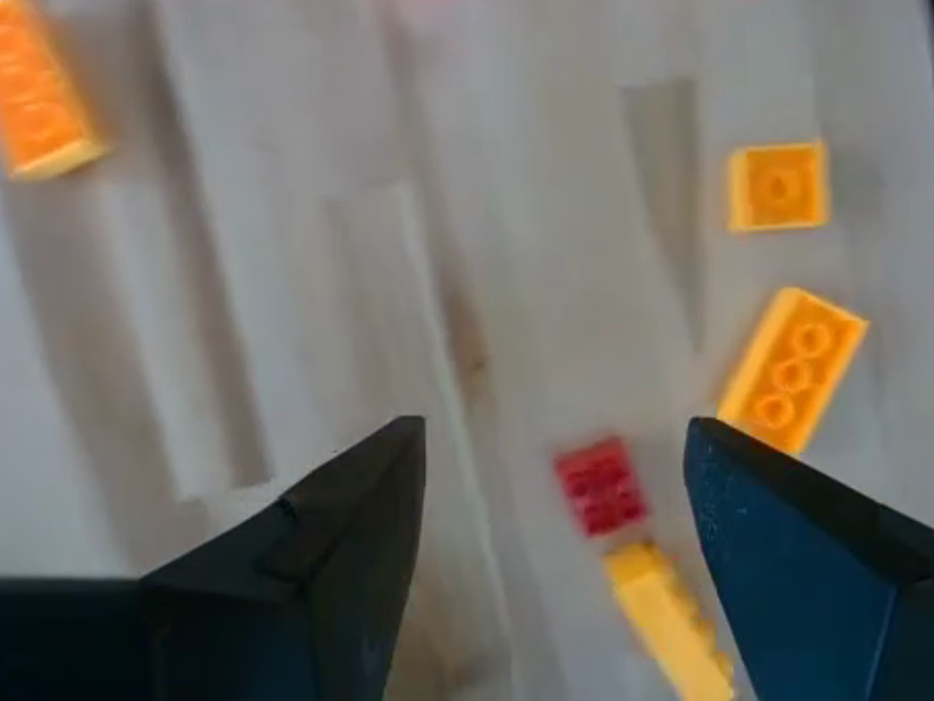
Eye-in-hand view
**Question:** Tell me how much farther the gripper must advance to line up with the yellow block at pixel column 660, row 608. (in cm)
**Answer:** 12.1

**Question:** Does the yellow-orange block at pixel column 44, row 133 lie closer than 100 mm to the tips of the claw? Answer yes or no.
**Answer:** no

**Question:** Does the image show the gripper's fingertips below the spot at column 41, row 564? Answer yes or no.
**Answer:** no

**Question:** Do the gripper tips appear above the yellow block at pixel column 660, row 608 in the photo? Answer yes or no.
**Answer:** yes

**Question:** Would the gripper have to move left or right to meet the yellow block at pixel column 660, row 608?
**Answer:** right

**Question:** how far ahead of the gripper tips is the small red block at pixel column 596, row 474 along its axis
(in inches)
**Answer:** 6.2

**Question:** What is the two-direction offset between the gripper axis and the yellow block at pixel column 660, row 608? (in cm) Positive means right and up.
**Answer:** 5.2, -14.2

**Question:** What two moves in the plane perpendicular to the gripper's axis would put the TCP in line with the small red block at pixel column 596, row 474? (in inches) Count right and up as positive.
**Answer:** 1.1, -4.0

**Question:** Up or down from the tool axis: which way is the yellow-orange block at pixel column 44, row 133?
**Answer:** up

